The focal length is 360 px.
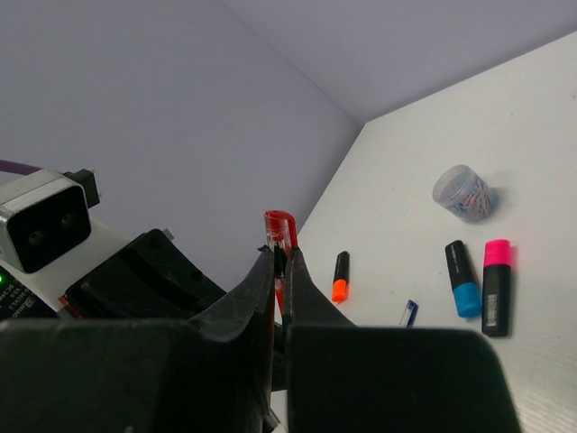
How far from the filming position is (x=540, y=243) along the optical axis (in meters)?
0.357

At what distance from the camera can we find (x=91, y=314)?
0.181 metres

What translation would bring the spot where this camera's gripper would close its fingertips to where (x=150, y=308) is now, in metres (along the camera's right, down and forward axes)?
(-0.072, 0.031, 0.039)

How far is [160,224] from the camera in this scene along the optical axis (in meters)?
0.822

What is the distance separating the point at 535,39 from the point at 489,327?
49.8 centimetres

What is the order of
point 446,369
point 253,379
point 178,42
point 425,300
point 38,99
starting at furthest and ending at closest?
point 178,42, point 38,99, point 425,300, point 253,379, point 446,369

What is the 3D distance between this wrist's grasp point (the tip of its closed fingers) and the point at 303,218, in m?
0.815

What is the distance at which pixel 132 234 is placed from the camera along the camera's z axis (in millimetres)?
796

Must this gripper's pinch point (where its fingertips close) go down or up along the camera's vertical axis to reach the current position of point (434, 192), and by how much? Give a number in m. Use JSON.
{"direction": "up", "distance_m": 0.047}

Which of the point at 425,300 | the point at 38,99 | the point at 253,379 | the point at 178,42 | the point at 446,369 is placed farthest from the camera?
the point at 178,42

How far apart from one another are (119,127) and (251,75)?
1.150ft

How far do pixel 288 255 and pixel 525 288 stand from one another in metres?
0.313

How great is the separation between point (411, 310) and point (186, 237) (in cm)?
57.5

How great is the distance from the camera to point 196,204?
856 millimetres

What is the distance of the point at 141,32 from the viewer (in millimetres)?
815

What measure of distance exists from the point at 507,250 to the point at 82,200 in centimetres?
38.7

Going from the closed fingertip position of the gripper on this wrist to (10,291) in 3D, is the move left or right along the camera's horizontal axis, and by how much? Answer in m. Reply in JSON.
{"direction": "left", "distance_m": 0.170}

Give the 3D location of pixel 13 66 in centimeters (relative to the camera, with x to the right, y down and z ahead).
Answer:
(-57.7, -30.1, 71.5)

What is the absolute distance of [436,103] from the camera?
0.719m

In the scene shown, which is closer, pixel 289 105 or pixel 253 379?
pixel 253 379

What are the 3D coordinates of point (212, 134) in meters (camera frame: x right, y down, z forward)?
(-0.209, -0.196, 0.876)

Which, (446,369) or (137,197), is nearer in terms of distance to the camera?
(446,369)

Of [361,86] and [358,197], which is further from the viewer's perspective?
[361,86]

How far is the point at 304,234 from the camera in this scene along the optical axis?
0.872m

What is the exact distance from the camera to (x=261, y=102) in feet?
3.048

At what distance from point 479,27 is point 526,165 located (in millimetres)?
310

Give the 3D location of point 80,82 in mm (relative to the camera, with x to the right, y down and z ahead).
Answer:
(-471, -286, 763)
